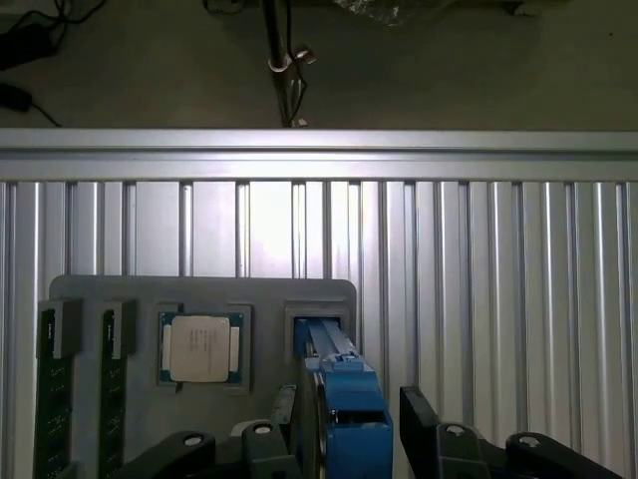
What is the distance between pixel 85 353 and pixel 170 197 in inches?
4.62

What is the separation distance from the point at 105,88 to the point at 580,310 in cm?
122.7

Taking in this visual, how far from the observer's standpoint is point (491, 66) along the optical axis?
1145 mm

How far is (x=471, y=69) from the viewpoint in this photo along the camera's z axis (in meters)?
1.14

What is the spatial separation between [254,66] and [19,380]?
1041 millimetres

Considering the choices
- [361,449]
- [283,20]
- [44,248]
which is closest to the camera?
[361,449]

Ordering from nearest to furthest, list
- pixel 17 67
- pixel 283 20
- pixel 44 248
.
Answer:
pixel 44 248 < pixel 283 20 < pixel 17 67

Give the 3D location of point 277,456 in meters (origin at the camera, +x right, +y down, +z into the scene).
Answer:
(-0.009, 0.046, 0.085)

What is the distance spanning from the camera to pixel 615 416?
0.28 metres

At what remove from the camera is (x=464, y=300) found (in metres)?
0.28

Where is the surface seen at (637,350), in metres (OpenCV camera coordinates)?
(0.234, 0.078, 0.285)

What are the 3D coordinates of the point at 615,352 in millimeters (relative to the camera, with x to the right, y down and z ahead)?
(217, 79, 284)

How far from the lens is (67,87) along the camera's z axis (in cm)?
108.3

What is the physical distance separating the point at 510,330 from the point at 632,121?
49.75 inches

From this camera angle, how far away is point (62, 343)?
23.5cm

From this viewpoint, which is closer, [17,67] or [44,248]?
[44,248]

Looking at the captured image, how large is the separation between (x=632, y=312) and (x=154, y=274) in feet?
1.14

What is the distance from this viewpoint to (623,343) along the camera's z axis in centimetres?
28.4

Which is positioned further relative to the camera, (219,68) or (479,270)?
(219,68)

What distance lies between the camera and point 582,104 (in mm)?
1156

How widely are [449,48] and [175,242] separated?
1145mm

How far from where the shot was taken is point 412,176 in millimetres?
281

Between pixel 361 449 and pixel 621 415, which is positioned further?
pixel 621 415
